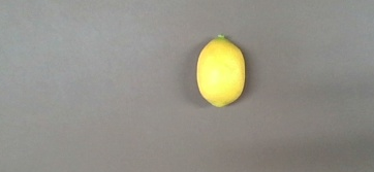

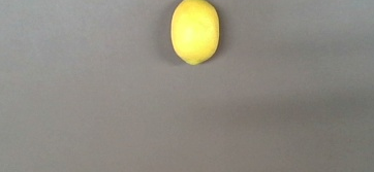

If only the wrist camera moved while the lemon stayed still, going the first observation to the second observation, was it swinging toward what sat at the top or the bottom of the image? The bottom
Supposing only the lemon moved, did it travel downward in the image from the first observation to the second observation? No
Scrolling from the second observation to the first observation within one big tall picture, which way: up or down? Up
